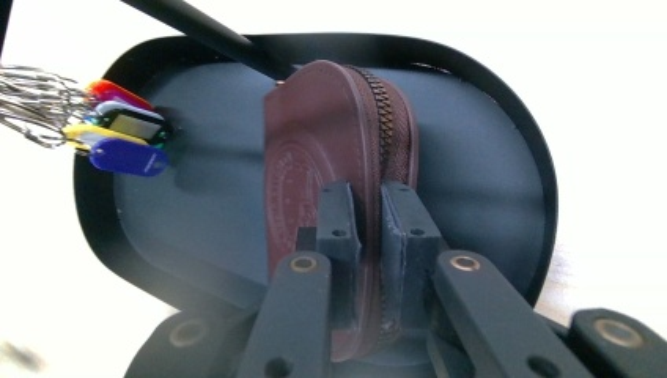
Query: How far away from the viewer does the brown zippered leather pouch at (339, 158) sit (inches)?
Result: 4.7 inches
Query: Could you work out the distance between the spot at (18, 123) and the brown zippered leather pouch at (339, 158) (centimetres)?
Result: 16.6 centimetres
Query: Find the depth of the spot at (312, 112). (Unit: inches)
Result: 5.3 inches
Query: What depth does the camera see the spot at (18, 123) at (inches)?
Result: 6.6 inches
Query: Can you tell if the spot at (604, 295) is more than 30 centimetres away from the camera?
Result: no
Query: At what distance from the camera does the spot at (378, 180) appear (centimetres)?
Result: 10.8 centimetres
